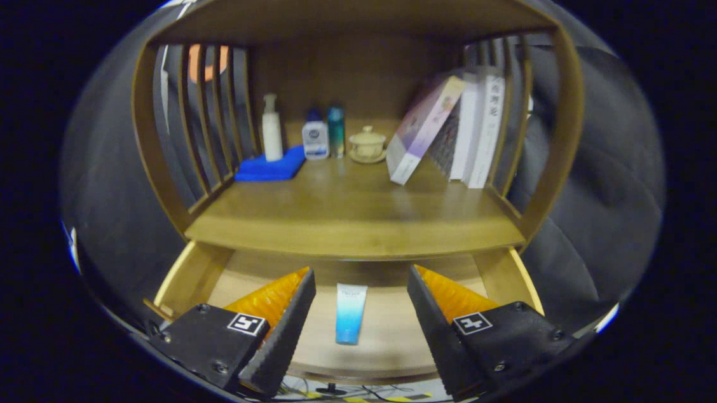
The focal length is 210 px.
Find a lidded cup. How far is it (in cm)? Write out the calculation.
Location: (367, 145)
Endpoints: (349, 144), (385, 144)
Size in the image = 385 - 349 = 36 px
True size ~ 7.9 cm
Distance = focal length * true size / size in the image = 210 * 7.9 / 36 = 46.1 cm
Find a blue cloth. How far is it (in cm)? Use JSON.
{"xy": [270, 168], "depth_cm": 39.9}
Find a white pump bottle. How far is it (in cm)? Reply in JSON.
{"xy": [272, 128], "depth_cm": 44.6}
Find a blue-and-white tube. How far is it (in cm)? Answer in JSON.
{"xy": [351, 314], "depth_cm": 23.1}
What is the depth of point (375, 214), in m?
0.292
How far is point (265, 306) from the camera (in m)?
0.082
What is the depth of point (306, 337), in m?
0.202
